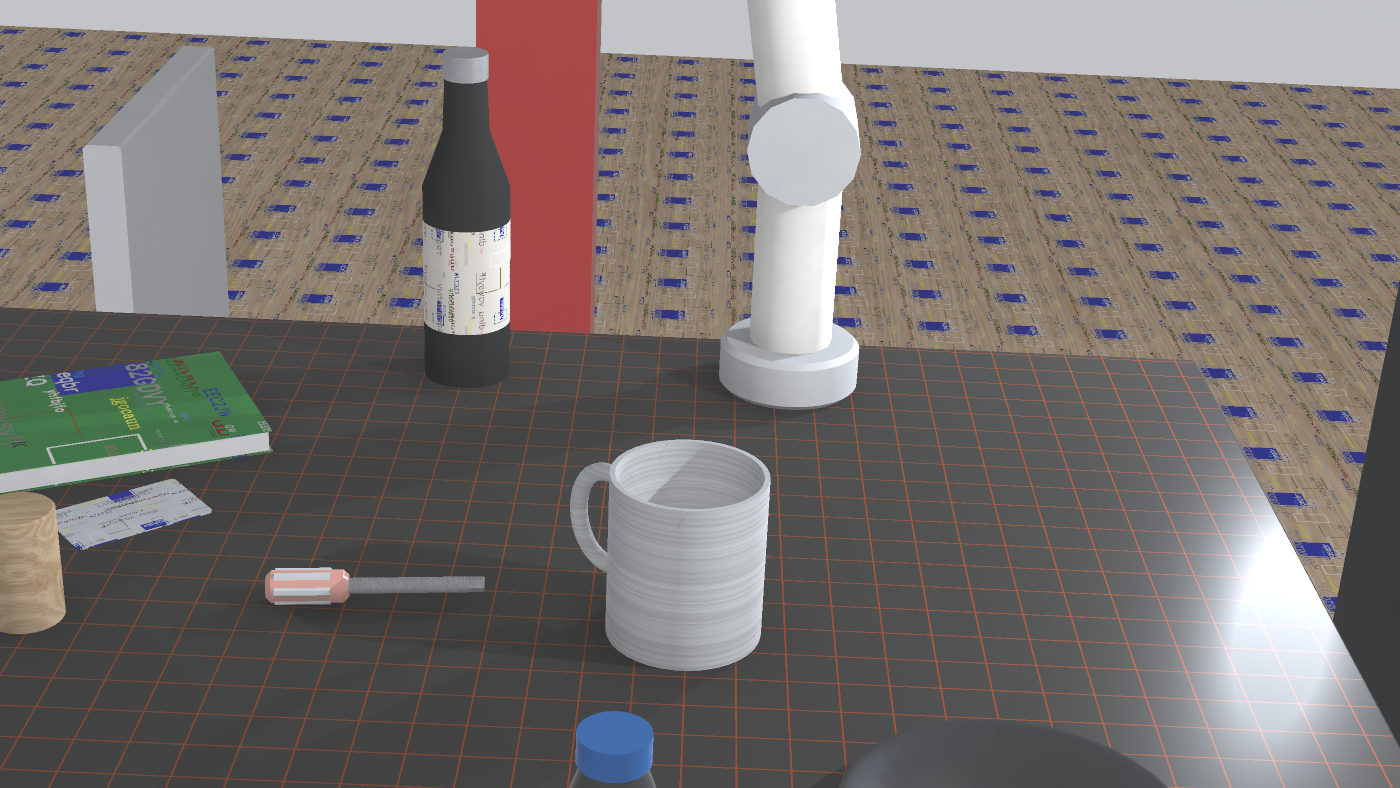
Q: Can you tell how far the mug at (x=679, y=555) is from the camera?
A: 3.5 feet
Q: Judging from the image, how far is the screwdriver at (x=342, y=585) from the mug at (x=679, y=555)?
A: 0.7 feet
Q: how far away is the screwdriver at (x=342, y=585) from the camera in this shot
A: 3.7 feet
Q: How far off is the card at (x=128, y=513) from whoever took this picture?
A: 4.0 feet
